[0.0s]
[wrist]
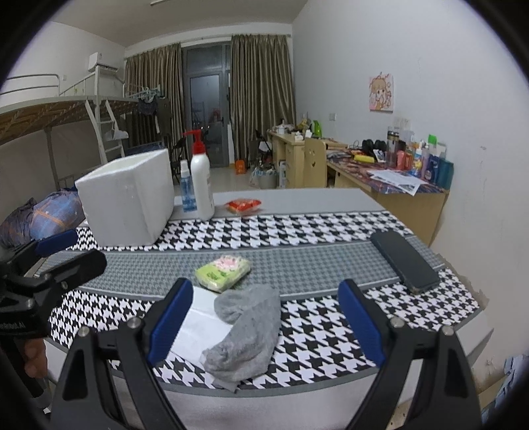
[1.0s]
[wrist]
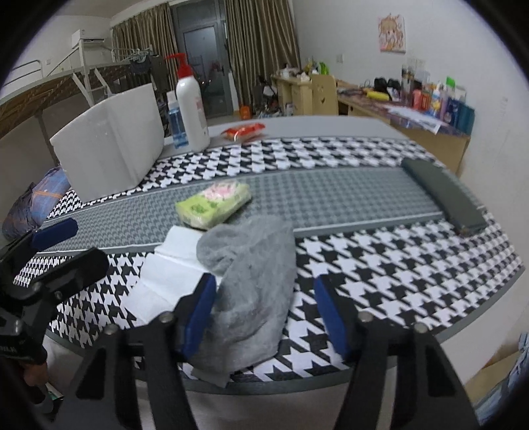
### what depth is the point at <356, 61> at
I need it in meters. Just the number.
1.267

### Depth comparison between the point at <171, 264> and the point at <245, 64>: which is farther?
point at <245, 64>

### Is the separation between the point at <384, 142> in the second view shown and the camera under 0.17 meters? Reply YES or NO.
NO

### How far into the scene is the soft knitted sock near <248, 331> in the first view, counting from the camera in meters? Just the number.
0.190

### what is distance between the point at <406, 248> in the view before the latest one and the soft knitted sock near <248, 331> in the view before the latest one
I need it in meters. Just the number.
0.319

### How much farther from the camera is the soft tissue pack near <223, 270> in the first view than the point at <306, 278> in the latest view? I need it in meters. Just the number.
0.142

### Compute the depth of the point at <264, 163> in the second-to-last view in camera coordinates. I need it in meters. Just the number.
2.866

